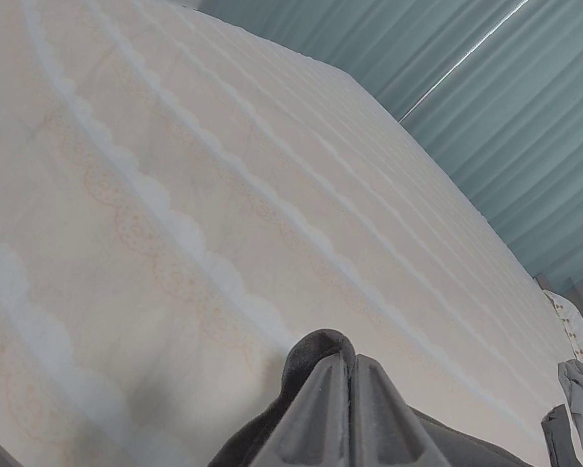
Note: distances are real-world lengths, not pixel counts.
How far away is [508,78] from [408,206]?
1314 mm

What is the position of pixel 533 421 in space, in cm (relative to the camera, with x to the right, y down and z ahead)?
(28.8, 24.7, 20.2)

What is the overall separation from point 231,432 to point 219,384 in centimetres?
2.1

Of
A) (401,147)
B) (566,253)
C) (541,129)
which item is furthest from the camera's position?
(566,253)

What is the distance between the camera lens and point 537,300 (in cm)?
68.7

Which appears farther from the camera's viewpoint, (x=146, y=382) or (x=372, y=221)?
(x=372, y=221)

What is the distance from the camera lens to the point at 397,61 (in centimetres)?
120.1

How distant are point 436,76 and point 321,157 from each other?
1.321 m

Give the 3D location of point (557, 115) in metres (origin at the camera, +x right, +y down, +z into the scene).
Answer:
(1.348, -0.630, 0.867)

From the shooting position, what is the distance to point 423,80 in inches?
46.08

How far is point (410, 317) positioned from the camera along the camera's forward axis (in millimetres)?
207

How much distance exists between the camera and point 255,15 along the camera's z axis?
1496 millimetres

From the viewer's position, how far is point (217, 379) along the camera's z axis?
4.20 inches

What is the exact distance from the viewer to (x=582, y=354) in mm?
606

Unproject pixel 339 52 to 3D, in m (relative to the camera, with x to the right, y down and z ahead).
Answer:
(0.235, -1.052, 1.337)

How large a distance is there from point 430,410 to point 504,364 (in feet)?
0.667

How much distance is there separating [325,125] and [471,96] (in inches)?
48.82

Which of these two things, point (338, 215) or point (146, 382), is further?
point (338, 215)

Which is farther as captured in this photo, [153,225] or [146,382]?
[153,225]

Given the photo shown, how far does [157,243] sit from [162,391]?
0.222ft

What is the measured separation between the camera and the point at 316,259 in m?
0.188

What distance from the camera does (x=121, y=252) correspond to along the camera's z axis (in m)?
0.115

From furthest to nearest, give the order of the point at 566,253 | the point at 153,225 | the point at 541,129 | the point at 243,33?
the point at 566,253
the point at 541,129
the point at 243,33
the point at 153,225
